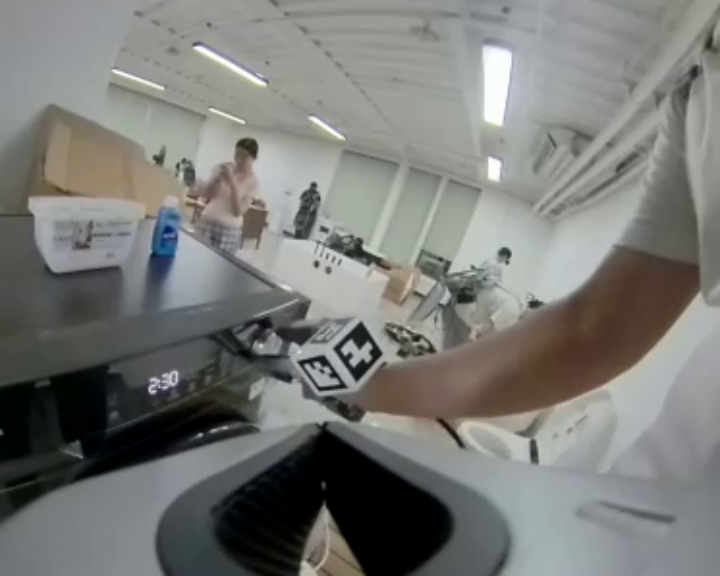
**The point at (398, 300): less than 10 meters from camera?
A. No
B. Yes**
B

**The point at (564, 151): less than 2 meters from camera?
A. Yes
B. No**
B

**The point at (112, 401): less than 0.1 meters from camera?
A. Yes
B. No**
B

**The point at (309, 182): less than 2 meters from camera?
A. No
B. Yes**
A

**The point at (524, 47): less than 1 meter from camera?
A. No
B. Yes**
A

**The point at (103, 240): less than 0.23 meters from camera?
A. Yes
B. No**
B

